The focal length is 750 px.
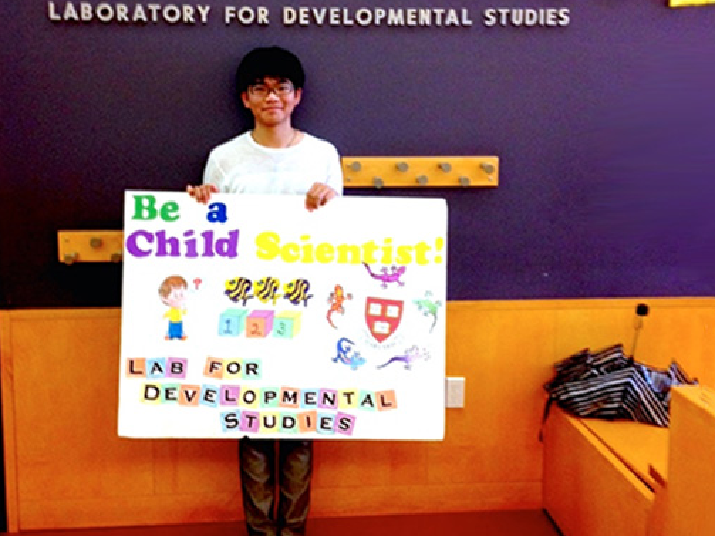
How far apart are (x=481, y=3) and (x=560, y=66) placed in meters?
0.30

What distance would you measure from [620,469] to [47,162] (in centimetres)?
173

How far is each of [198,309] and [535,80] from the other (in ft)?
3.92

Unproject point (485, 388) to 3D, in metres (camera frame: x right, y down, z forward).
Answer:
(0.40, 0.37, 2.35)

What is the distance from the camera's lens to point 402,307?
6.27ft

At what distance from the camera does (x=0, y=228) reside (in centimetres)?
210

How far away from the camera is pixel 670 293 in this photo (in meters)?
2.38

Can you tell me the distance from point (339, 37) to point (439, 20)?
295mm

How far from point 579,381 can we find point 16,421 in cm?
166

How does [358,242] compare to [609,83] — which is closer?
[358,242]

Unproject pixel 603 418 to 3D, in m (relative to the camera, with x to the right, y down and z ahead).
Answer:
(0.69, 0.43, 2.16)

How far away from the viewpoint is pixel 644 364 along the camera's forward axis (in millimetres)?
2313

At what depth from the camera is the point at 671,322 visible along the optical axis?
2.37 meters

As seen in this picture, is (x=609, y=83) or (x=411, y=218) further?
(x=609, y=83)

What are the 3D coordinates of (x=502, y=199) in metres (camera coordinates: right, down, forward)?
(0.43, -0.20, 2.29)

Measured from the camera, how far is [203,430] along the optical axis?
187 cm

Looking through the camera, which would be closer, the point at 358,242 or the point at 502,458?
the point at 358,242

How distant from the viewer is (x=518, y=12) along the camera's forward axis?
221cm

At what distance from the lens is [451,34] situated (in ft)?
7.22

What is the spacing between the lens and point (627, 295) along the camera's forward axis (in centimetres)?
236

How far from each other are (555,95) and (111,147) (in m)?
1.30
